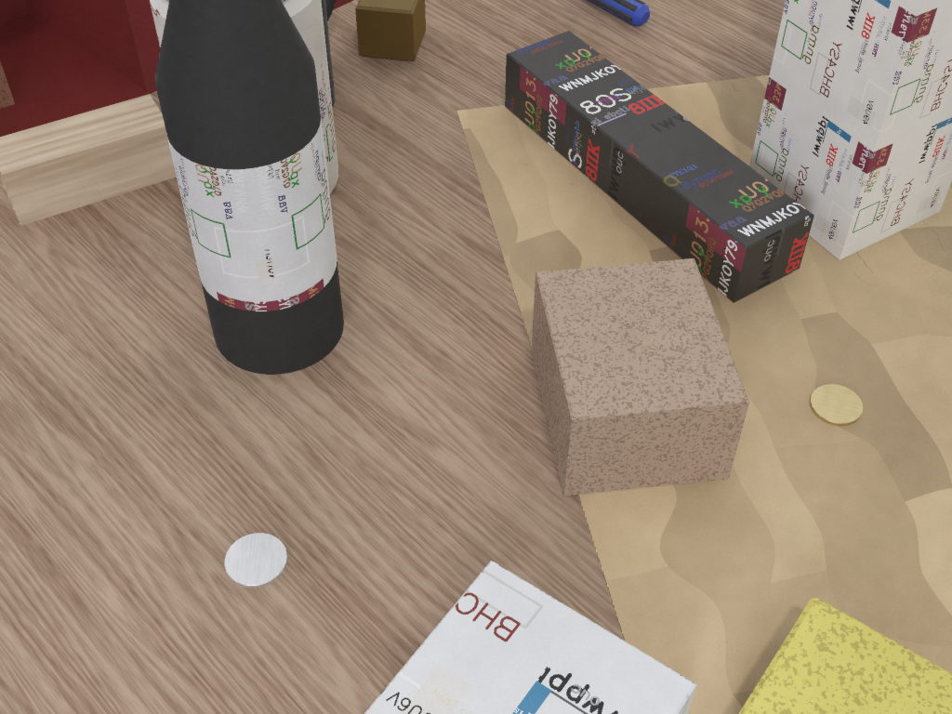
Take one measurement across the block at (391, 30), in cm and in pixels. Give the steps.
Physical span ≈ 4.1 cm
Edges: (357, 30), (425, 30)
Span in the image = 425 - 357 = 68 px
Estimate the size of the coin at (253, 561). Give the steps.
Physical span ≈ 2.4 cm
Edges: (228, 574), (284, 546)
Span in the image = √((284 - 228)² + (574 - 546)²) = 63 px
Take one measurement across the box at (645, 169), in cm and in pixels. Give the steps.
Physical span ≈ 5.4 cm
Edges: (620, 204), (685, 118)
Span in the image = √((685 - 620)² + (204 - 118)²) = 108 px
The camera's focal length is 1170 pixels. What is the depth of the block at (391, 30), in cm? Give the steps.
Depth = focal length × physical span / span in the image = 1170 × 4.1 / 68 = 70.5 cm
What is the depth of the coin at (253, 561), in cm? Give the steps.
Depth = focal length × physical span / span in the image = 1170 × 2.4 / 63 = 44.6 cm
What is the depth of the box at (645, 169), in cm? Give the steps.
Depth = focal length × physical span / span in the image = 1170 × 5.4 / 108 = 58.5 cm
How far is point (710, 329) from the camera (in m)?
0.471
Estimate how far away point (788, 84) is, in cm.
55.5
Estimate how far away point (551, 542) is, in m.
0.462
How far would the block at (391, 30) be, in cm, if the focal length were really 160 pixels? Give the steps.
Depth = focal length × physical span / span in the image = 160 × 4.1 / 68 = 9.6 cm
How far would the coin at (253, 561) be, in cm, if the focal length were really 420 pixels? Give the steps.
Depth = focal length × physical span / span in the image = 420 × 2.4 / 63 = 16.0 cm
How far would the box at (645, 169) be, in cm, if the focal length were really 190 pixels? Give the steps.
Depth = focal length × physical span / span in the image = 190 × 5.4 / 108 = 9.5 cm
